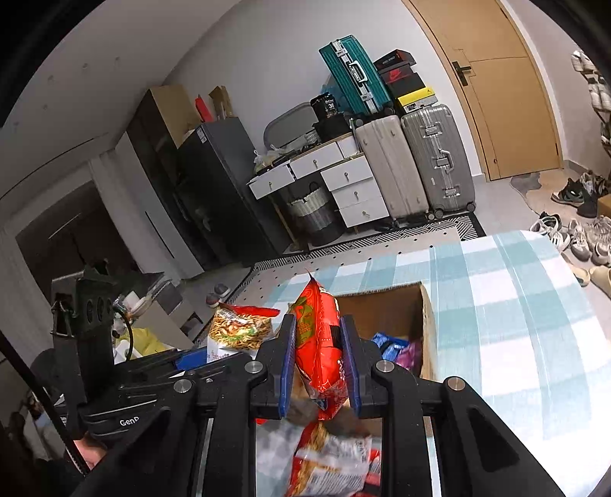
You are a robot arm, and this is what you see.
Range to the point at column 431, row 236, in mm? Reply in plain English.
The distance between the lens and the point at column 431, row 236 is 1332mm.

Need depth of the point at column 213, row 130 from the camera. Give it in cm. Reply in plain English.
Measured from the camera, the point at column 213, row 130 is 179.4cm away.

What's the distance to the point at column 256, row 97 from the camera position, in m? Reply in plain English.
The range from the camera to the point at column 256, row 97 is 1.940m.

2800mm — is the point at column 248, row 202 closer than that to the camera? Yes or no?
yes

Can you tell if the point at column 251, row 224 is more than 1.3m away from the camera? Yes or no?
yes

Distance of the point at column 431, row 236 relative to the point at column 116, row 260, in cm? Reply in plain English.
The Euclidean distance from the point at column 116, row 260 to the point at column 431, row 236 measures 343.9cm.

